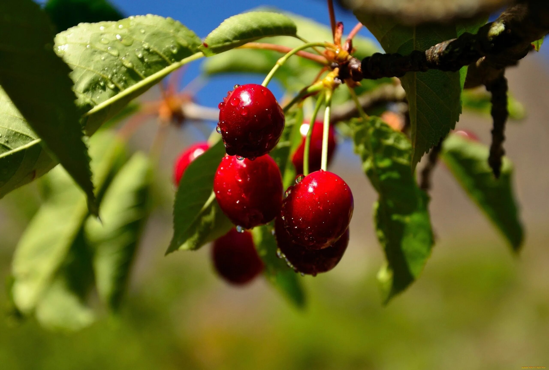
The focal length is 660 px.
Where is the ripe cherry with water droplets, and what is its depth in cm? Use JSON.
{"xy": [317, 210], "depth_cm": 17.4}
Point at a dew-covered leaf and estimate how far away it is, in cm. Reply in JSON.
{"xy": [394, 204], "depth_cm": 21.5}
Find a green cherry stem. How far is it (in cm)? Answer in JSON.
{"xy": [311, 134], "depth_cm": 20.1}
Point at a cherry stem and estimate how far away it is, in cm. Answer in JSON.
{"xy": [285, 50], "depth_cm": 22.8}
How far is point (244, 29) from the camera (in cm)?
18.1
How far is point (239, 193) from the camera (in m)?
0.183
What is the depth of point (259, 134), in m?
0.172
